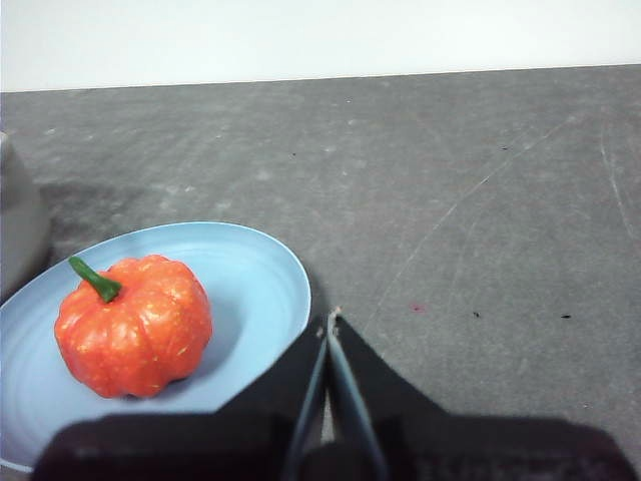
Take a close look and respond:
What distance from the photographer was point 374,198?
413 millimetres

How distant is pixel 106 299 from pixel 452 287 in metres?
0.213

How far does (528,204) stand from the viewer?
38.4cm

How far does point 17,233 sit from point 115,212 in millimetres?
128

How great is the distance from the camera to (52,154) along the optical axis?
1.829ft

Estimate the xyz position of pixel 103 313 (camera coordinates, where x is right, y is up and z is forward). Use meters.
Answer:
(-0.115, -0.038, 0.231)

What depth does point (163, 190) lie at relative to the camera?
45.9 centimetres

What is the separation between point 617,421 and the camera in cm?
22.3

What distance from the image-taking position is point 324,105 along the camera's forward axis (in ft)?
2.076

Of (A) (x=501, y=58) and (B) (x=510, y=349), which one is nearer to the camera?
(B) (x=510, y=349)

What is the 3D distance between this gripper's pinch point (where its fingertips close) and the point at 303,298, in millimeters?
154

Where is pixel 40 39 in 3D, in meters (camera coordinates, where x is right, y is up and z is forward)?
(-0.487, 0.338, 0.763)

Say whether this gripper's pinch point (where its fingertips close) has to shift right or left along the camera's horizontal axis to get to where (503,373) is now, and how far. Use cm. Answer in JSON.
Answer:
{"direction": "right", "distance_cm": 9.7}

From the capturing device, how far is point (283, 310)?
297mm

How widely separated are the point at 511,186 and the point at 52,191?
0.459 m

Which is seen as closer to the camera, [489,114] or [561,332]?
[561,332]

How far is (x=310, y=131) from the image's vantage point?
22.00 inches

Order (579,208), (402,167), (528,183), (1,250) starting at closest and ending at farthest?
(1,250)
(579,208)
(528,183)
(402,167)

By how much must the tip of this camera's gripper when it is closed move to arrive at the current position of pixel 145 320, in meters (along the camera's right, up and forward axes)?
(-0.092, -0.015, 0.095)

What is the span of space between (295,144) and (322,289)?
0.838 ft

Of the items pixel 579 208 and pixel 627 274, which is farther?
pixel 579 208

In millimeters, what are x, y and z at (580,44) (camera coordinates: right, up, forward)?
(372, 287, 669)

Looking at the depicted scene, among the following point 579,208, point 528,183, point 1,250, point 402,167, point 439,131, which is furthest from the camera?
point 439,131

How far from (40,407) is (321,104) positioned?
1.645ft

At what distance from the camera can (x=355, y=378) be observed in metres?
0.090

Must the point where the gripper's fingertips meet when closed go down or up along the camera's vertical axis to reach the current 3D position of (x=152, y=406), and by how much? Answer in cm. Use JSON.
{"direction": "down", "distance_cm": 6.6}

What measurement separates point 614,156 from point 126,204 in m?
0.476
